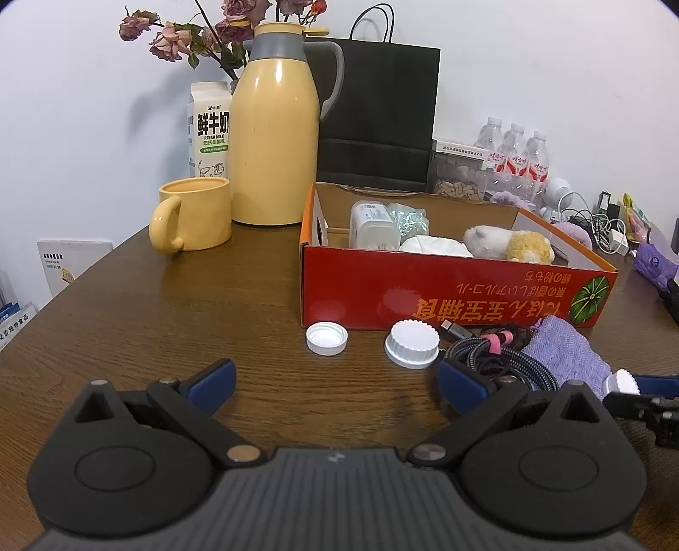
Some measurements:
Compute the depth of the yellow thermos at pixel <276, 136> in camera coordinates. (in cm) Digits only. 39.6
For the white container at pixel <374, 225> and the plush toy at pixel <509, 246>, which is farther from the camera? plush toy
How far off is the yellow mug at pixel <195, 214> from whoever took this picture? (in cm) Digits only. 34.4
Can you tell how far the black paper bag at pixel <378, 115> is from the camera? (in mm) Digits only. 510
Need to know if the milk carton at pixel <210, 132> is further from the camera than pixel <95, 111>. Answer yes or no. No.
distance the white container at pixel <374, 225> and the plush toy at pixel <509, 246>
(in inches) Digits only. 7.1
